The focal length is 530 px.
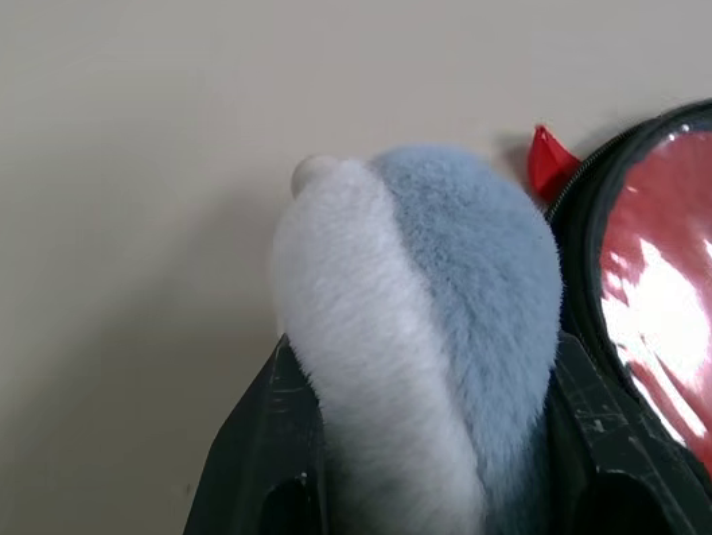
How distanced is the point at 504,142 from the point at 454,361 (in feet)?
0.40

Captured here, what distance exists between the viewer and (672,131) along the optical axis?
173 millimetres

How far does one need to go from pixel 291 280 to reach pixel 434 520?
0.117 feet

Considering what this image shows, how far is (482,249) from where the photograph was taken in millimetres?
71

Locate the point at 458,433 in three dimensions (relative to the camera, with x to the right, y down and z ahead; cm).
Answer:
(1.2, 2.0, 6.3)

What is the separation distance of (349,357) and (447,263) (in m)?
0.02

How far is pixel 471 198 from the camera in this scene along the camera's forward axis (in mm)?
75

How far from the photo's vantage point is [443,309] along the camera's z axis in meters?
0.07

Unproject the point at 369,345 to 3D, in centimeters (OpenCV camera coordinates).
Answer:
(0.2, 1.0, 6.6)

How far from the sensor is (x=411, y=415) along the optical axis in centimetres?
6.3

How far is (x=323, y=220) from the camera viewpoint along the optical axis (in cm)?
7.5

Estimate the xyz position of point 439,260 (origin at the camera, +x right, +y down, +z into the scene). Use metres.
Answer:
(0.011, -0.001, 0.070)

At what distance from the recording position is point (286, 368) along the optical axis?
7.3 cm

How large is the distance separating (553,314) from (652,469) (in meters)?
0.02

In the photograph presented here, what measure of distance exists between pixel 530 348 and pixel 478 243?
15mm

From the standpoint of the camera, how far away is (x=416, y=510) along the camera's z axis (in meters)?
0.06

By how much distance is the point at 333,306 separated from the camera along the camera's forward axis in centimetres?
6.9

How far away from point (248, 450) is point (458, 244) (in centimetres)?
3.7
